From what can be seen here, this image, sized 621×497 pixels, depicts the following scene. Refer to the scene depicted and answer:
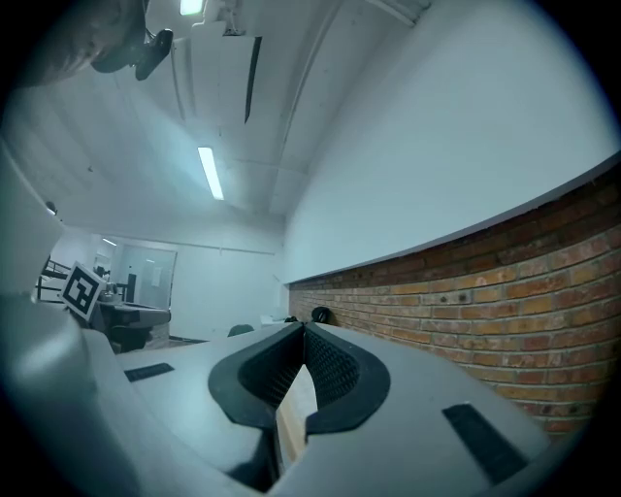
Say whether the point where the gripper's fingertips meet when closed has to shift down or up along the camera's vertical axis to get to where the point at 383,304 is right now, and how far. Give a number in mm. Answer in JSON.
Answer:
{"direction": "down", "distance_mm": 279}

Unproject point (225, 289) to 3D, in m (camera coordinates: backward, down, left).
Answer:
(-2.943, 0.897, 1.823)

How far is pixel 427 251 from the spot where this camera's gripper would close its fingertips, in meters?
0.742

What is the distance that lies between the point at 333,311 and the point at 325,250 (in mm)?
589

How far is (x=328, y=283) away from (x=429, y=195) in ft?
4.028

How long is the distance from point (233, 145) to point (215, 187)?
796mm

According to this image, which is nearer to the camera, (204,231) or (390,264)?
(390,264)

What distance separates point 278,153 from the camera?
2.030 meters

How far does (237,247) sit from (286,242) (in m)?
1.179

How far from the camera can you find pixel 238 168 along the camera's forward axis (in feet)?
7.473

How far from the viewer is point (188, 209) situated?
9.868 feet

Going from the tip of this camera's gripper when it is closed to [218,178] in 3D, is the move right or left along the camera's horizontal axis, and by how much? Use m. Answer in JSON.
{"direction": "left", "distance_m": 1.432}

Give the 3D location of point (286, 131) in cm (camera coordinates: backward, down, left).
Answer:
(-157.8, -151.1, 27.3)

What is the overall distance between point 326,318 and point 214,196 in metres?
2.824

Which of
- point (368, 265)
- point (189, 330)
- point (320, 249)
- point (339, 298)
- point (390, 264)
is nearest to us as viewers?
point (390, 264)

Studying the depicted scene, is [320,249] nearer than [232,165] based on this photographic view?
Yes

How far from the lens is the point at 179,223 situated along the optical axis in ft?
9.411

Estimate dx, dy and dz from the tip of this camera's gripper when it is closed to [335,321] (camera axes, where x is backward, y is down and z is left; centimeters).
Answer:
(-117.6, 62.8, -26.2)

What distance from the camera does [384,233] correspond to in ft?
2.250

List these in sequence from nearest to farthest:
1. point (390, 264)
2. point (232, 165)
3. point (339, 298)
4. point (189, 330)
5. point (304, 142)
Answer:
1. point (390, 264)
2. point (339, 298)
3. point (304, 142)
4. point (232, 165)
5. point (189, 330)

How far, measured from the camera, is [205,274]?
2.870 meters

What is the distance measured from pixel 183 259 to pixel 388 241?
3.864 m

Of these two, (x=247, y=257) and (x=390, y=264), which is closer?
(x=390, y=264)

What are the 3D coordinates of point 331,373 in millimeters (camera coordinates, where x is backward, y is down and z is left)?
(-68, 70, -13)

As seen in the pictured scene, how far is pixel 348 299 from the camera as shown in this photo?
1142 millimetres

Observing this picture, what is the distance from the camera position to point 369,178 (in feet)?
2.690

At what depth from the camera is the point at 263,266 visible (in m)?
3.338
